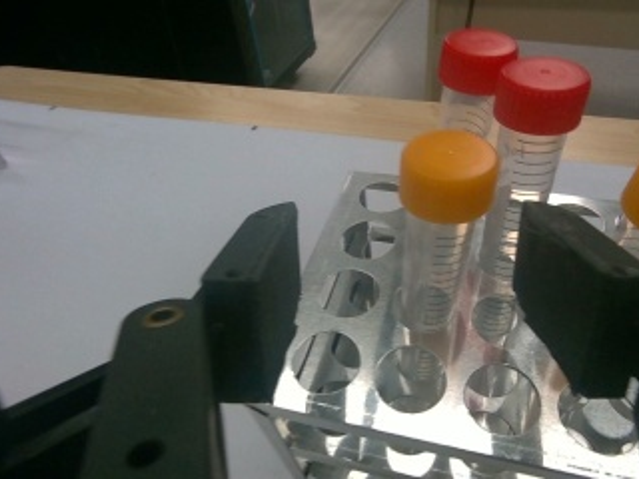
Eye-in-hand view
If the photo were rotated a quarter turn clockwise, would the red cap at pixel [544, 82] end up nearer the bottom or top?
Bottom.
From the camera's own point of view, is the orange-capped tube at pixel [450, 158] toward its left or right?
Right.
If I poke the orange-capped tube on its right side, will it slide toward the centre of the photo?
Yes.
